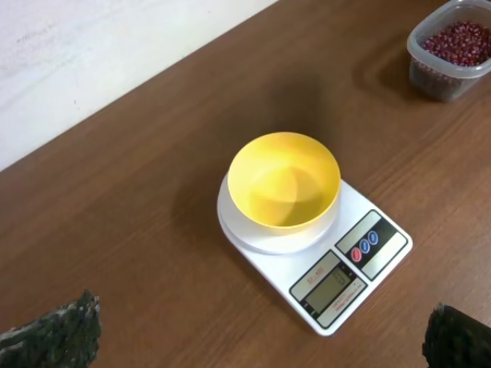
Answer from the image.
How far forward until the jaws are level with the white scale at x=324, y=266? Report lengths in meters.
That'd be 0.245 meters.
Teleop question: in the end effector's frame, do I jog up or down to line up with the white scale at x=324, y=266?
Move the gripper down.
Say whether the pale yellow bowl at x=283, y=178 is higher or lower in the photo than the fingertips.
The pale yellow bowl at x=283, y=178 is higher in the photo.
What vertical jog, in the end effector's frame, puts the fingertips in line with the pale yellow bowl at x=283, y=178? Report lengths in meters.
You'd move 0.095 meters down.
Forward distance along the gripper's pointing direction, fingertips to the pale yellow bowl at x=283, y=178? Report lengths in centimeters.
32.1 centimeters or so.
